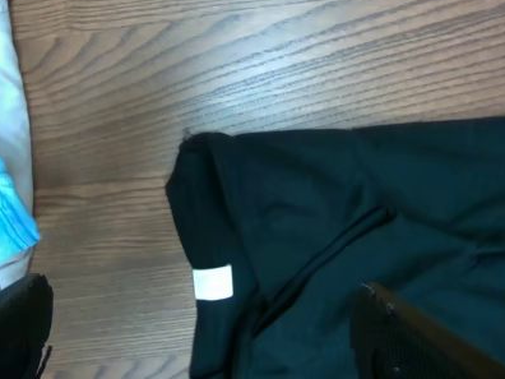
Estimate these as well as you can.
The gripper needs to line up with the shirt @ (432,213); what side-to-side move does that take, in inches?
right: 7.8 inches

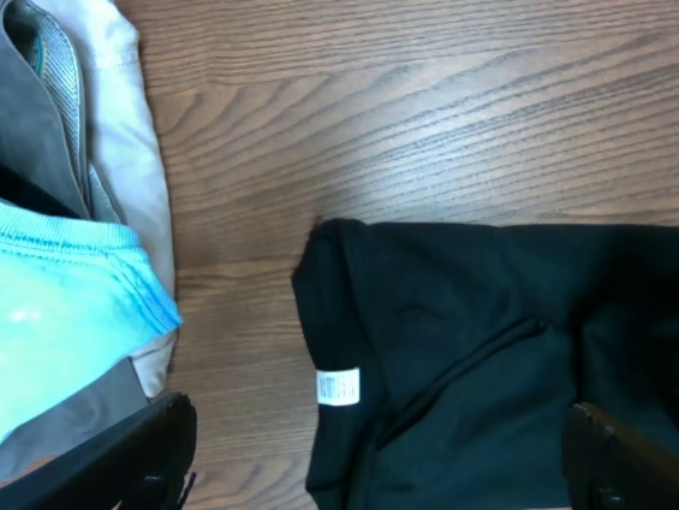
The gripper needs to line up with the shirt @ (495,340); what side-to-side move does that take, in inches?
right: 3.3 inches

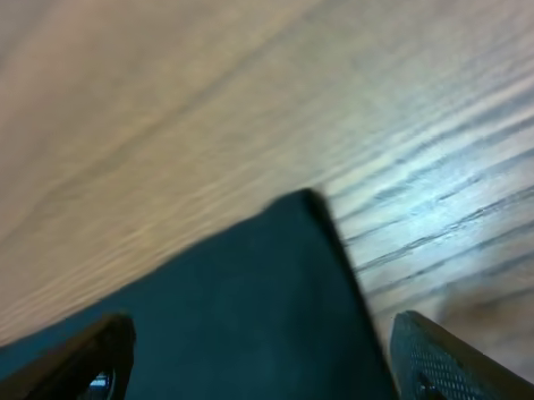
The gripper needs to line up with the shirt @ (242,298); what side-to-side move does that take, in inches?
left: 0.4 inches

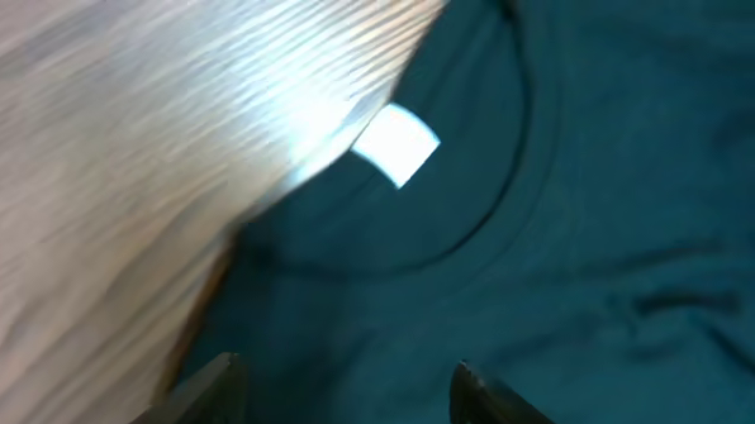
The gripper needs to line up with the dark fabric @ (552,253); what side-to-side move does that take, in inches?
right: 4.7 inches

